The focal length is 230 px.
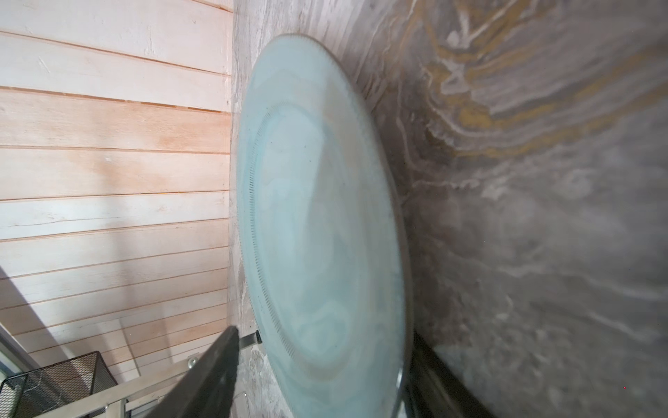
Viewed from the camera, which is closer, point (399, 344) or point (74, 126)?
point (399, 344)

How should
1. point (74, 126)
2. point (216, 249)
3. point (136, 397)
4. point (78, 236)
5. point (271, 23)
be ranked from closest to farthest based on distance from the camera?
point (271, 23)
point (136, 397)
point (74, 126)
point (78, 236)
point (216, 249)

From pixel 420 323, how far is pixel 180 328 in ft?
2.38

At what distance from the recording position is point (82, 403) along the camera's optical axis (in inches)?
8.25

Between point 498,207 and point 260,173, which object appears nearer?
point 498,207

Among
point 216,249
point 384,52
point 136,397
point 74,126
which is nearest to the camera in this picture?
point 384,52

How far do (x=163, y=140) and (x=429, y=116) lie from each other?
384 millimetres

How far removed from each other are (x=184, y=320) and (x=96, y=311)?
0.19 m

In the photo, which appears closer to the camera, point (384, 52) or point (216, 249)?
point (384, 52)

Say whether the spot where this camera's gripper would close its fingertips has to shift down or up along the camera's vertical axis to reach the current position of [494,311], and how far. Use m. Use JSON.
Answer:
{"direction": "up", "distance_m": 0.022}

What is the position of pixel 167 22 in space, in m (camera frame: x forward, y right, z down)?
(0.277, -0.177, -0.203)

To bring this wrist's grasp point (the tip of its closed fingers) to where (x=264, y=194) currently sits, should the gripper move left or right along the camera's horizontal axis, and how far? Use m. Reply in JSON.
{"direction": "left", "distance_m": 0.044}

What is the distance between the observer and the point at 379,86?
0.317 ft

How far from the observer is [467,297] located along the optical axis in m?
0.07

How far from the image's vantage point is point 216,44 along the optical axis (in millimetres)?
306

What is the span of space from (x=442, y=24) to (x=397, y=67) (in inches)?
0.72

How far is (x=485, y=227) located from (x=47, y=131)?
17.88 inches

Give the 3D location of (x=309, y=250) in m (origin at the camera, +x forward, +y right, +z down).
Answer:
(0.144, -0.005, 0.026)

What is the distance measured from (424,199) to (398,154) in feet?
0.07

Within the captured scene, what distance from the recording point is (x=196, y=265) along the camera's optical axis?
520 mm

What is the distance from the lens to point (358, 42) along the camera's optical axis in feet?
0.34

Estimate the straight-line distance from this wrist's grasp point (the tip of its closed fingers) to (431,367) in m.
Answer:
0.04

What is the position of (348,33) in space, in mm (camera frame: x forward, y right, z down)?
(110, 14, -75)

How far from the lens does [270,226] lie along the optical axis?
0.648 ft

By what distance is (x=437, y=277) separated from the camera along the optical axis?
0.268 ft

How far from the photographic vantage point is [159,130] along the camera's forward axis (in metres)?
0.34

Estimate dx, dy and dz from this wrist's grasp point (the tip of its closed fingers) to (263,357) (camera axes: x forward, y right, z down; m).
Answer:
(0.219, -0.072, 0.140)
